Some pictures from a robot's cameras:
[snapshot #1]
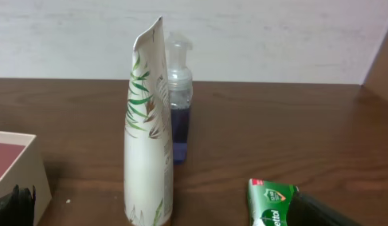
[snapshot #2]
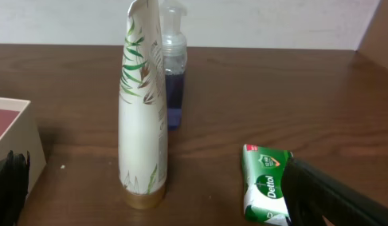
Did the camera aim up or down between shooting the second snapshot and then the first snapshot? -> up
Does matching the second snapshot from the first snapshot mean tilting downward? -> yes
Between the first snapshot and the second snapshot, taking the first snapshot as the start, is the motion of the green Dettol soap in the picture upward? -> yes
